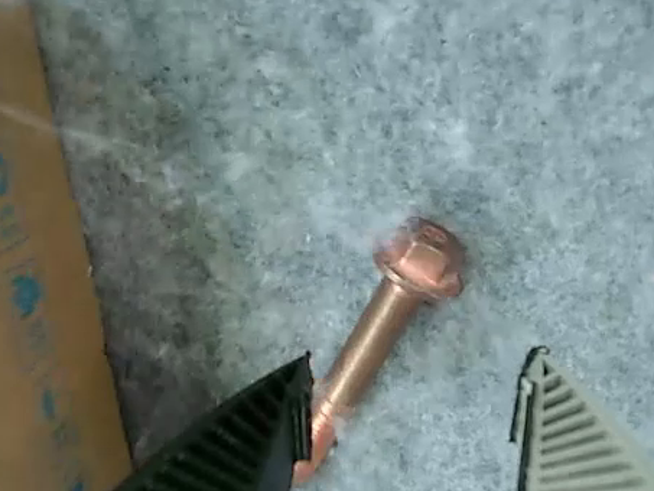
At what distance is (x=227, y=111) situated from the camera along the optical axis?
0.14m

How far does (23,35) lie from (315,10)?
0.185ft

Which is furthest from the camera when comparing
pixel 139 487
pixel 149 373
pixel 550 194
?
pixel 149 373

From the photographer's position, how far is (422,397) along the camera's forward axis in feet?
0.50

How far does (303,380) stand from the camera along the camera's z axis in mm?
121

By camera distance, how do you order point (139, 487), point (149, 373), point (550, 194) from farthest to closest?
point (149, 373) → point (550, 194) → point (139, 487)

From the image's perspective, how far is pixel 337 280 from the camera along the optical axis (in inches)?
5.67

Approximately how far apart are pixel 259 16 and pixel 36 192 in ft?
0.18

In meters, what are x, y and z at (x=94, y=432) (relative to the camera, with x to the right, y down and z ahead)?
(-0.052, 0.042, 0.146)

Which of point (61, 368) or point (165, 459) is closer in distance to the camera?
point (165, 459)

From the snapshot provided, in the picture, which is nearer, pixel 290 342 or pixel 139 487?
pixel 139 487

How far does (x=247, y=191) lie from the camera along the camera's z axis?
0.14 metres

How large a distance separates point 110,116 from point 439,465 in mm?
110

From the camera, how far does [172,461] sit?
0.10 metres

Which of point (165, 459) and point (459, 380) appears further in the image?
point (459, 380)

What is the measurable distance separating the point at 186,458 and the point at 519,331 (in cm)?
7.9

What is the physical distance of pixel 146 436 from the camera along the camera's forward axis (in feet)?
0.54

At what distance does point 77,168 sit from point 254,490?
8.4 cm

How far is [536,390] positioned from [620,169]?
1.93 inches

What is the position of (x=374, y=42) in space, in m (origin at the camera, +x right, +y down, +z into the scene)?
(0.009, -0.039, 0.127)

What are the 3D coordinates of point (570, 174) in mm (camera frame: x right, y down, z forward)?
(49, -14, 130)

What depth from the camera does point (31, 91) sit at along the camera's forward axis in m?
0.13

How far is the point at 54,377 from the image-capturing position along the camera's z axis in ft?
0.43
